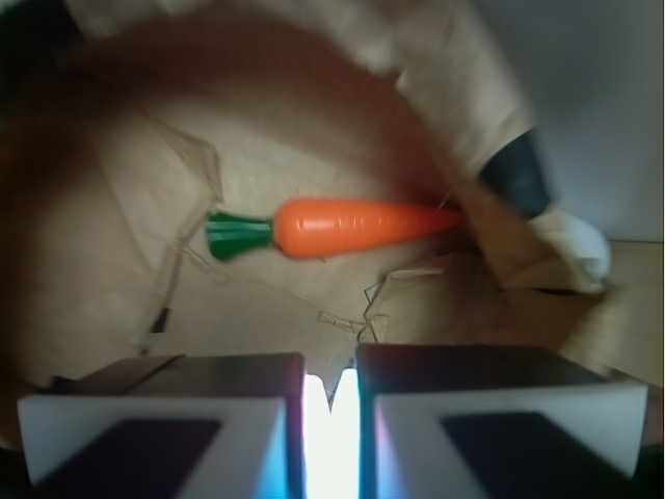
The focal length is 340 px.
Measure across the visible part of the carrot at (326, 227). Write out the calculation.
Actual span ≈ 13.3 cm
Edge pixels: (207, 230), (456, 224)
Span in the image = √((456 − 207)² + (230 − 224)²) = 249 px
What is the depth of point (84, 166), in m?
0.155
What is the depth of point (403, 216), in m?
0.177
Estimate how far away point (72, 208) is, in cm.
15.6
